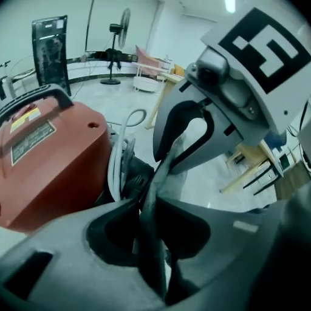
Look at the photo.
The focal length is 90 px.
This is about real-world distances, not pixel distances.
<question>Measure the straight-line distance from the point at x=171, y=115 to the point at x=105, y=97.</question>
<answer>roughly 1338 mm</answer>
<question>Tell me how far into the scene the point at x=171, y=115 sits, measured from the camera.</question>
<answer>roughly 114 mm</answer>
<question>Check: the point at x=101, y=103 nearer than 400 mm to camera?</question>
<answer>no</answer>
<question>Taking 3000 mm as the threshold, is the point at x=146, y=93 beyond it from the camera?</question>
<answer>no</answer>
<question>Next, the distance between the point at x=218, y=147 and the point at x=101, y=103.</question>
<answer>roughly 1223 mm</answer>
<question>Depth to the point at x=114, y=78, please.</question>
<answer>roughly 1664 mm</answer>
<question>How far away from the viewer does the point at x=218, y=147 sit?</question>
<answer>roughly 90 mm</answer>
